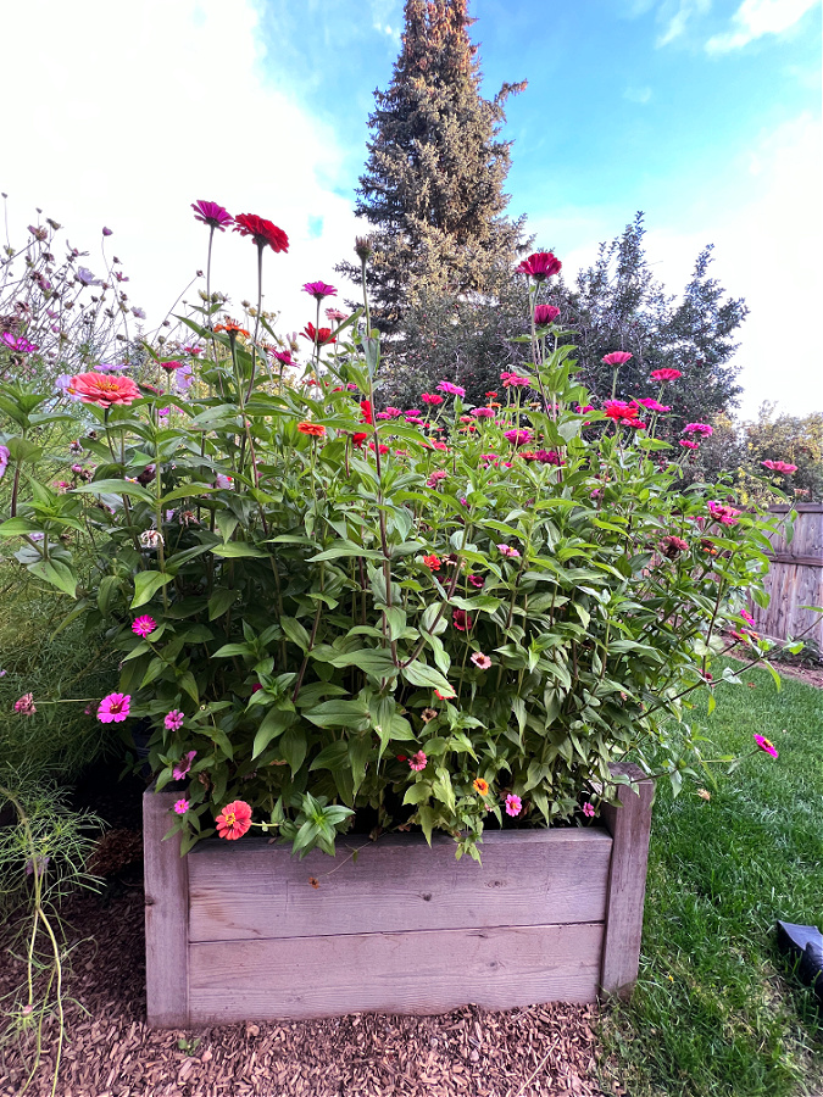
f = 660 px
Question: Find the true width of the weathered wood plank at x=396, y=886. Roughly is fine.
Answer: ~0.2 meters

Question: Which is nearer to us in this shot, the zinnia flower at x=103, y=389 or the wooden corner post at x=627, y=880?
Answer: the zinnia flower

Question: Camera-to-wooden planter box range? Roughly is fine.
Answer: ~1.3 meters

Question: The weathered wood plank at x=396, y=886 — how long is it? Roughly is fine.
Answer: ~0.8 meters

